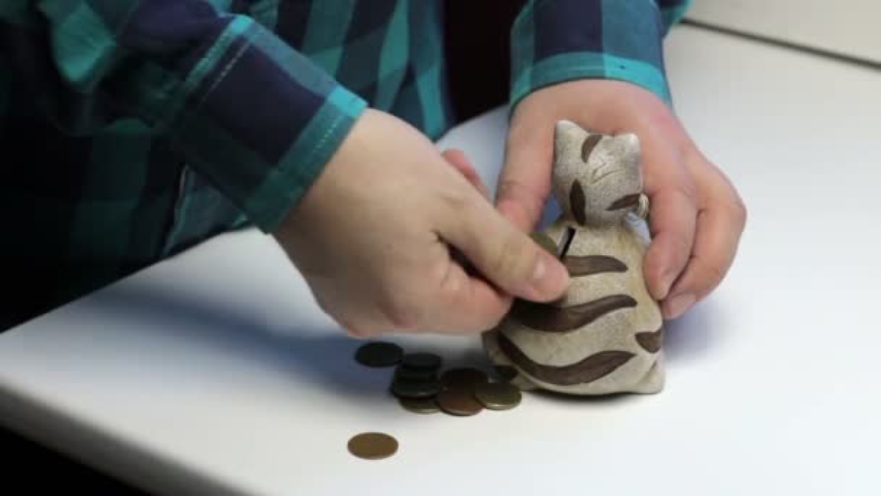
How far does the ceramic cat piggy bank near x=599, y=283 extend at its longest in centimetres? Answer: About 11.0 centimetres, I think.
